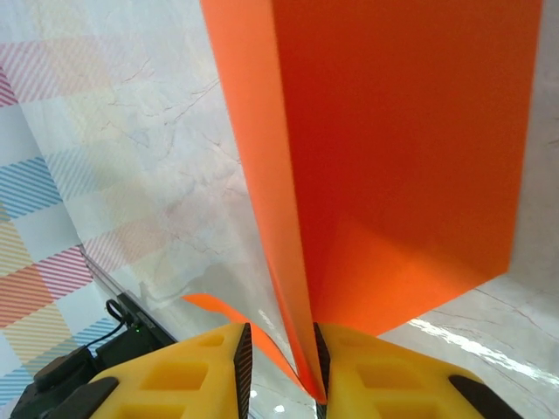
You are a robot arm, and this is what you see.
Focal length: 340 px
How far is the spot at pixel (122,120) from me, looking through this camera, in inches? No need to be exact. approx. 9 inches
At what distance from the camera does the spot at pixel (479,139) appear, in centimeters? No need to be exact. approx. 8 centimeters
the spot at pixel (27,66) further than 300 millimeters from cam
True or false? true
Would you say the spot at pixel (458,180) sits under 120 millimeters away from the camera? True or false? true
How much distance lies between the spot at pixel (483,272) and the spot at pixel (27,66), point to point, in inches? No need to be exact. approx. 19 inches
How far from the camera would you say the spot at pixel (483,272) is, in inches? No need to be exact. approx. 4 inches
